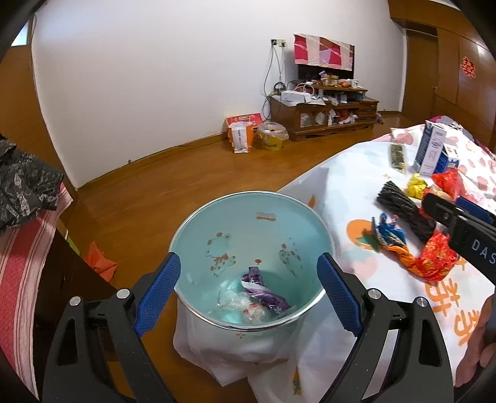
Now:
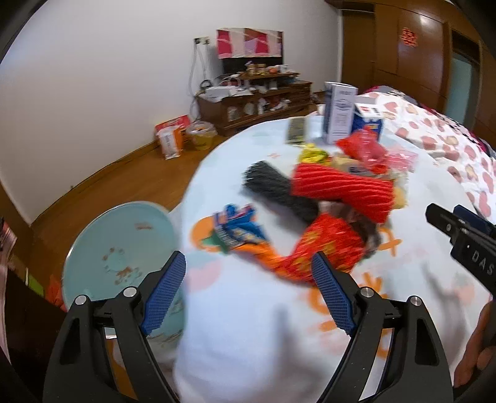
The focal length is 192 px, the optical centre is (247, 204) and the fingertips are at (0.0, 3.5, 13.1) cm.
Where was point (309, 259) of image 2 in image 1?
[431, 261]
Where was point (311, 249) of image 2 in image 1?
[432, 254]
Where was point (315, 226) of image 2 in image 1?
[432, 238]
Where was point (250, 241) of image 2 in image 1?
[399, 243]
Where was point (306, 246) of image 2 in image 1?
[429, 252]
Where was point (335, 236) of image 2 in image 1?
[446, 247]
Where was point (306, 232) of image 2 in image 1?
[428, 242]
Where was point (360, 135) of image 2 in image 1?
[452, 175]
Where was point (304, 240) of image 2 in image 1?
[428, 247]
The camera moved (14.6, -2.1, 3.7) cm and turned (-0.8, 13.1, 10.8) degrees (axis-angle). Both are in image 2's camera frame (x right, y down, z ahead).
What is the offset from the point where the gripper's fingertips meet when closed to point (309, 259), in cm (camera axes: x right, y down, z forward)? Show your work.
In image 1: (431, 261)
Lens distortion: too large to triangulate
Depth by eye ≈ 15.7 cm
Right of the camera ≈ 5.4 cm
Down from the camera ≈ 4.9 cm
Offset = (right, down, depth) - fingertips = (5.4, 4.9, 15.7) - (0.0, 3.5, 13.1) = (5.4, 1.4, 2.6) cm
Between the fingers? no
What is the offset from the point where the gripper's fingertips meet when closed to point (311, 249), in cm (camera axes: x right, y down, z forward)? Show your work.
In image 1: (432, 254)
Lens distortion: too large to triangulate
Depth by eye ≈ 16.1 cm
Right of the camera ≈ 5.7 cm
Down from the camera ≈ 4.0 cm
Offset = (right, down, depth) - fingertips = (5.7, 4.0, 16.1) - (0.0, 3.5, 13.1) = (5.7, 0.5, 3.0) cm
Between the fingers? no
